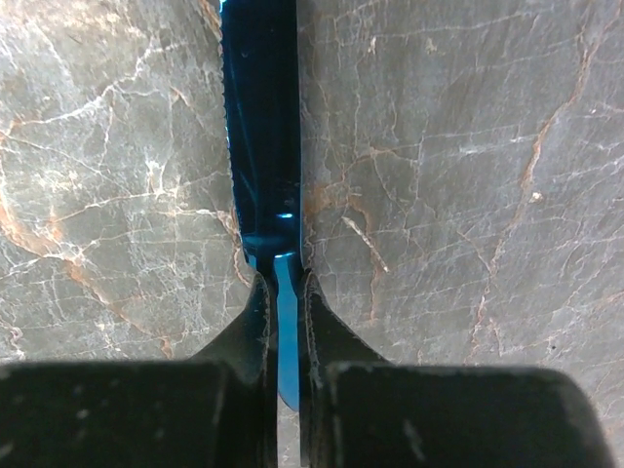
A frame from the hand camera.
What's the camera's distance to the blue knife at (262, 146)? 0.106 m
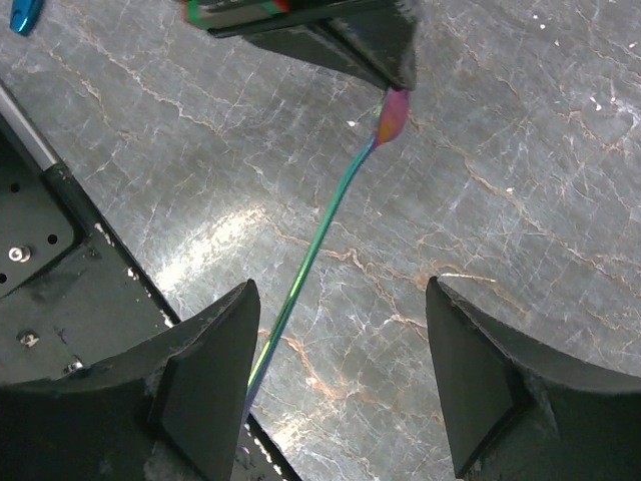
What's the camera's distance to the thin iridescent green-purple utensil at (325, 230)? 0.269 m
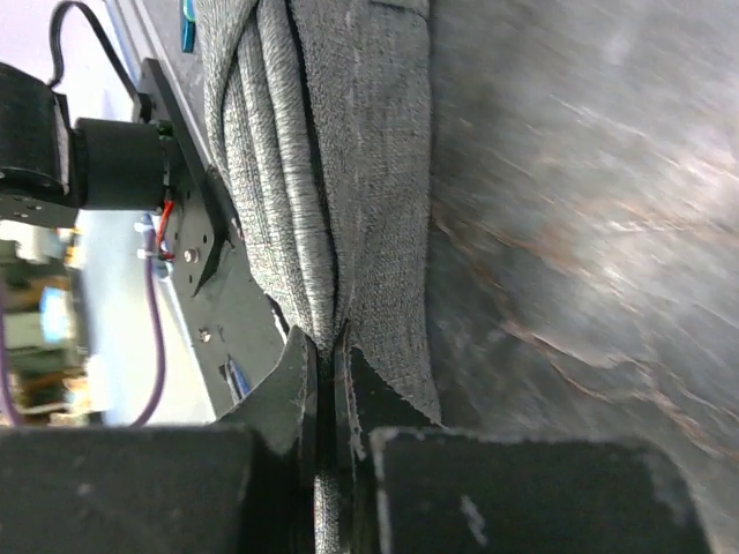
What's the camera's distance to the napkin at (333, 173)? 0.133 m
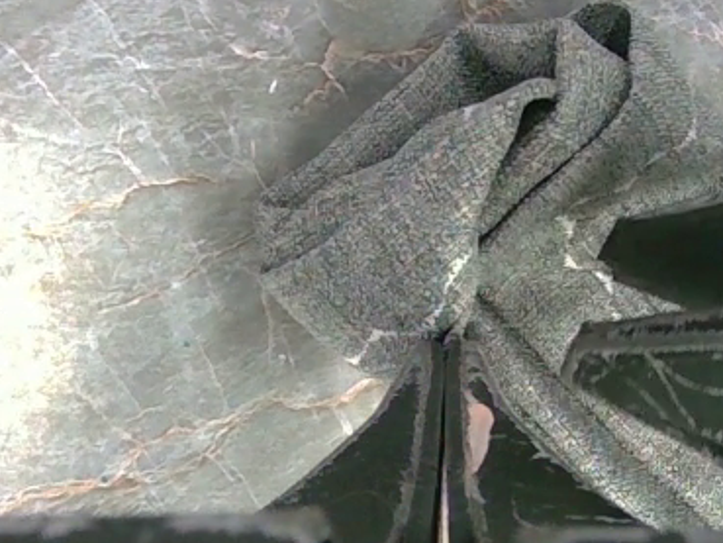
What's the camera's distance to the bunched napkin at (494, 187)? 0.150 m
